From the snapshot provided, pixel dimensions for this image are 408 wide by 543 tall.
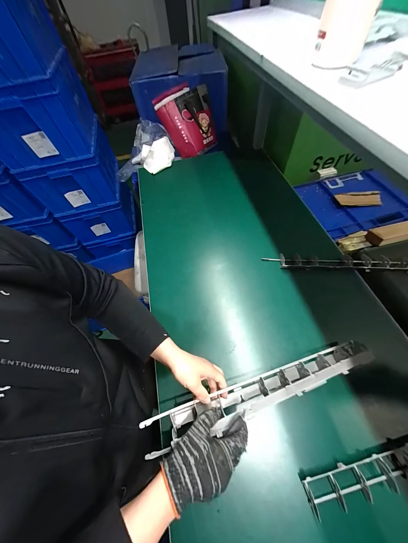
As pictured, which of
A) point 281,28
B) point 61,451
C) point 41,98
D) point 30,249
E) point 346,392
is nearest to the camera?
point 61,451

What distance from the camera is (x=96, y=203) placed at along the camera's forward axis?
3.819ft

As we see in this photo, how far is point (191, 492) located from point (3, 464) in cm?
23.4

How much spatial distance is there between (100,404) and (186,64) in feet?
5.835

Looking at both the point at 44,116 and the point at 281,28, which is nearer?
the point at 281,28

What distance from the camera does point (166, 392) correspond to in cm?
42.8

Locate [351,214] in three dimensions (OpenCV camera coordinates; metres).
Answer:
(0.568, -0.218, 0.715)

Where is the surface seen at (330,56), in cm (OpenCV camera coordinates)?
(18.9, -32.2, 27.8)

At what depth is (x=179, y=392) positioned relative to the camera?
16.85 inches

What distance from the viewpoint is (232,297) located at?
0.533m

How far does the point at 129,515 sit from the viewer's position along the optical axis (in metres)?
0.234

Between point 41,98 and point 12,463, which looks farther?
point 41,98

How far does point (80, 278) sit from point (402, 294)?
756 mm

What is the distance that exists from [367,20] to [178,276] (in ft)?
1.866

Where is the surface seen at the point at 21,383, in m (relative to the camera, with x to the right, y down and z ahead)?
(-0.158, 0.097, 0.161)

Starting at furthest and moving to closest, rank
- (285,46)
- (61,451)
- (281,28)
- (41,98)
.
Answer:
1. (41,98)
2. (285,46)
3. (281,28)
4. (61,451)

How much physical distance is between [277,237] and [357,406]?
1.575ft

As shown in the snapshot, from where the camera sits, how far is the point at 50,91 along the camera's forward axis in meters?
0.732

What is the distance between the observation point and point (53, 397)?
0.178 m

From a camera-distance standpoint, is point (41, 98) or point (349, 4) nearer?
point (349, 4)

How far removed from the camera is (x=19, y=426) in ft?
0.502

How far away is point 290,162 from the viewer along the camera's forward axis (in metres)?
0.818

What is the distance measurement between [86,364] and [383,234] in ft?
2.542
